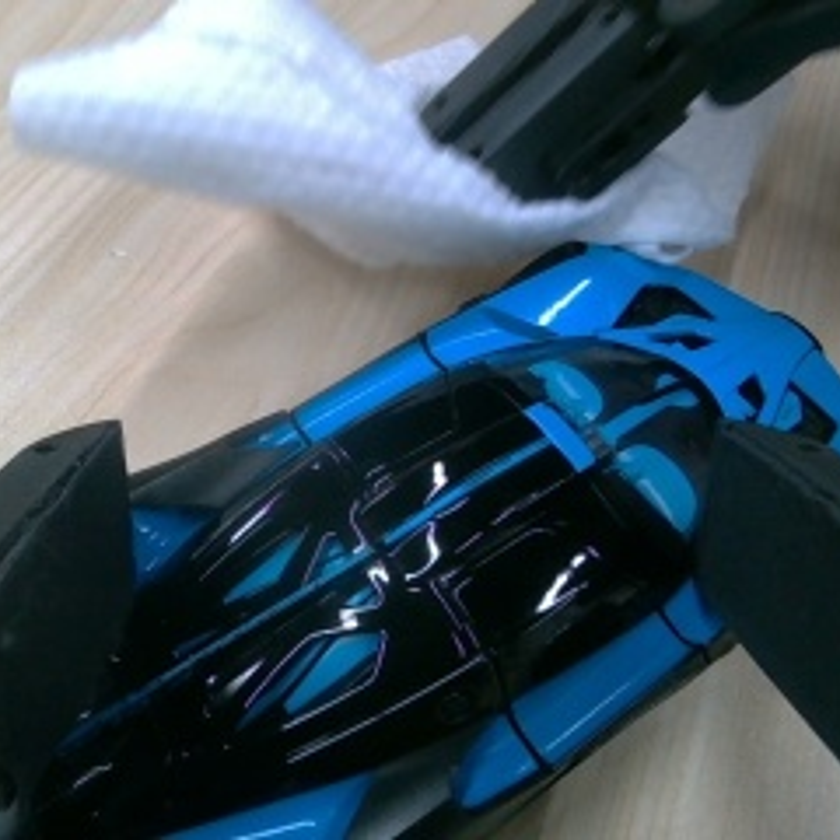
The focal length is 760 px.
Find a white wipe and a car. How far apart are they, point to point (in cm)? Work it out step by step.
White wipe: at (232, 106), depth ~ 11.3 cm
Car: at (421, 610), depth ~ 8.8 cm
Offset across the image ~ 7.4 cm
Depth offset = 11.3 - 8.8 = 2.5 cm
Total distance = sqrt(offset across the image**2 + depth offset**2) = sqrt(7.4**2 + 2.5**2) = 7.8 cm
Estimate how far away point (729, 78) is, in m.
0.110
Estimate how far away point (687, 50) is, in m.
0.108
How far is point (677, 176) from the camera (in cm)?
13.7
